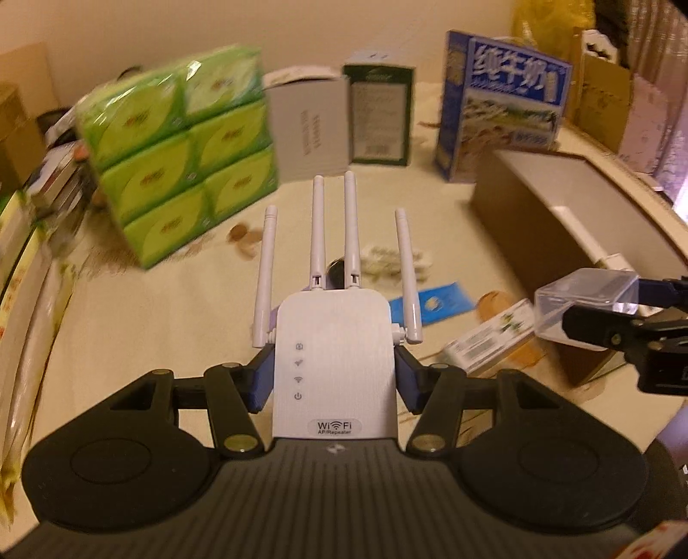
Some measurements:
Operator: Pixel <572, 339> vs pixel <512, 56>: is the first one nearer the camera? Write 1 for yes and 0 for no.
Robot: 1
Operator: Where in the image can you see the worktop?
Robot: <141, 327>
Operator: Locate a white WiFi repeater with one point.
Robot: <334, 360>
